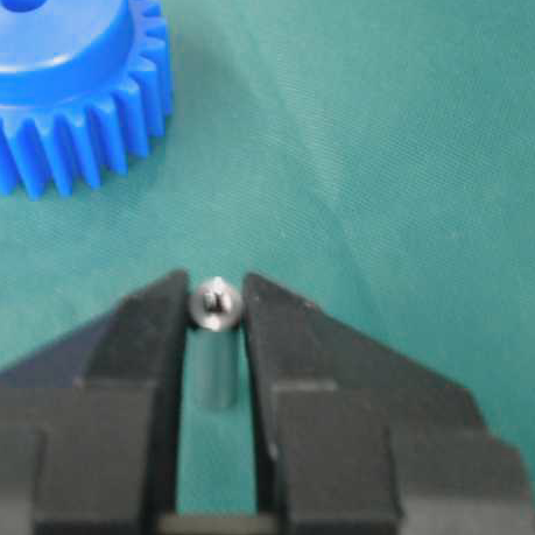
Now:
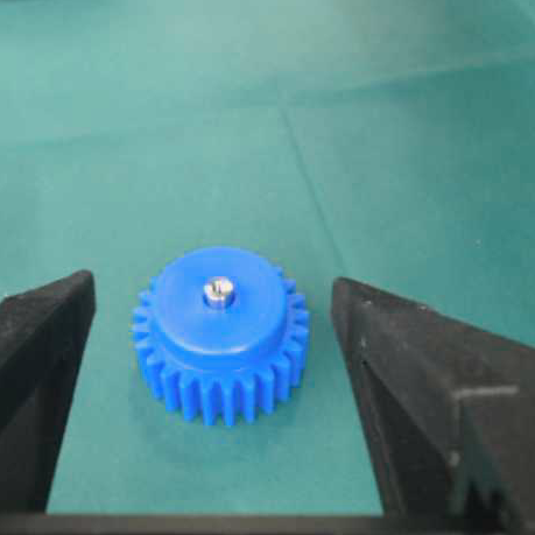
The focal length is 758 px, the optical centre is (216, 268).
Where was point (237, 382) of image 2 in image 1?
[59, 118]
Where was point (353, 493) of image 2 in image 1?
[243, 265]
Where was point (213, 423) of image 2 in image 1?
[42, 194]
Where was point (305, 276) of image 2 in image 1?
[173, 2]
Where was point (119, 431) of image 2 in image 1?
out of view
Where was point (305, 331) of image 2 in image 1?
[162, 45]
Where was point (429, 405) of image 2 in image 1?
on the gripper
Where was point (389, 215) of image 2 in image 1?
out of view
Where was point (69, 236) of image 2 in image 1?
out of view
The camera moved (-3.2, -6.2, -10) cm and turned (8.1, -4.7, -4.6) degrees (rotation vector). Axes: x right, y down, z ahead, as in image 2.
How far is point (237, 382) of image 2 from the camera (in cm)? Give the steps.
Match in image 1: (59, 118)
Lens distortion: small
With the camera's turn undone = (59, 118) rotated by (-8.1, 4.7, 4.6) degrees = (133, 219)
Shift in y = 219 - 382 = -163 px
Pixels from centre = 219 - 268 = -49 px
Depth = (focal length · move down - pixels from centre · move ahead) / shift = (758 · (-6.2) - (-49) · (-10)) / (-163) = (-4699.6 - 490) / (-163) = -5189.6 / (-163) = 31.8 cm
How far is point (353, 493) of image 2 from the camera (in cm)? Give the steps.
Match in image 1: (243, 265)
Lens distortion: small
With the camera's turn undone = (243, 265) rotated by (-8.1, 4.7, 4.6) degrees = (302, 378)
Shift in y = 378 - 493 = -115 px
Pixels from centre = 378 - 268 = 110 px
Depth = (focal length · move down - pixels from centre · move ahead) / shift = (758 · (-6.2) - 110 · (-10)) / (-115) = (-4699.6 - (-1100)) / (-115) = -3599.6 / (-115) = 31.3 cm
